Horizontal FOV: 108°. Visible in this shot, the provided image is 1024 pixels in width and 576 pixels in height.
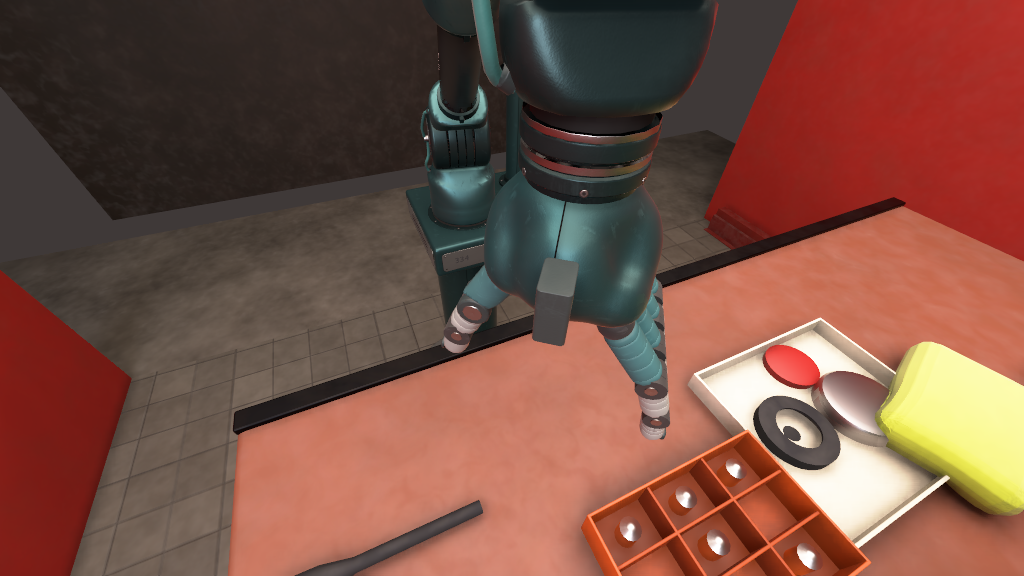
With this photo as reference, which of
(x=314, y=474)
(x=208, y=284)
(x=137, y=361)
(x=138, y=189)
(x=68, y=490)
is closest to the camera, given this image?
(x=314, y=474)

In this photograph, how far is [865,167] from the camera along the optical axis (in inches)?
61.95

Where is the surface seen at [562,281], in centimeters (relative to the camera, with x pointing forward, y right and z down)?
(14.6, 2.0, -0.3)

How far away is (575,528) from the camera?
1.321 ft

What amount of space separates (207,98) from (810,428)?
9.412ft

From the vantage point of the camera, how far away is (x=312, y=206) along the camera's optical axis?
7.886 ft

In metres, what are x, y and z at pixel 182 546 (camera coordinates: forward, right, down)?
(1.088, -0.948, 0.744)

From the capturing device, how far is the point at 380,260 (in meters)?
2.032

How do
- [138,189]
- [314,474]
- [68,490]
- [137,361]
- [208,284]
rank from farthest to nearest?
[138,189] → [208,284] → [137,361] → [68,490] → [314,474]

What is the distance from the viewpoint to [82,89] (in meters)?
1.860

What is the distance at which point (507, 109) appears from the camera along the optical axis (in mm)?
896

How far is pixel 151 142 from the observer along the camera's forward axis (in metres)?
2.096

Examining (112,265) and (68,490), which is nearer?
(68,490)

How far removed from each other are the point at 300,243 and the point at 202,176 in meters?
0.830

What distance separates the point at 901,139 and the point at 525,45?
205.3cm

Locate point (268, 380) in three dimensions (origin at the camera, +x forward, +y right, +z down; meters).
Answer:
(1.486, -0.957, 0.363)

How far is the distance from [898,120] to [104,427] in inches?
121.06

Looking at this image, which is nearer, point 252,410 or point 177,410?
point 252,410

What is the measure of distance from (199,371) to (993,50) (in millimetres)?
2992

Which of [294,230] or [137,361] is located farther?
[294,230]

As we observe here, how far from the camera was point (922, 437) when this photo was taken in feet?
1.417

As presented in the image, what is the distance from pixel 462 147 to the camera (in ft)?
2.501

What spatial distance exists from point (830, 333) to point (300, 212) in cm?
258.5
